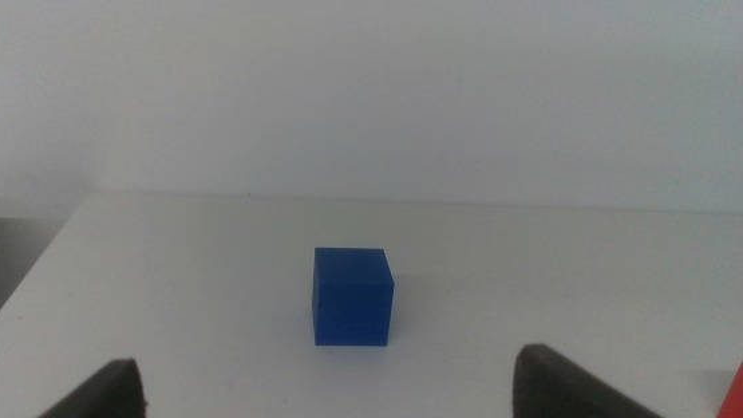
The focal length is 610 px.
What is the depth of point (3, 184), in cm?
61.7
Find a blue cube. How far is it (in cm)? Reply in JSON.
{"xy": [355, 283], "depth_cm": 38.8}
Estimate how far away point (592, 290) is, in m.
0.498
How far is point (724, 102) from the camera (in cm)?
59.6
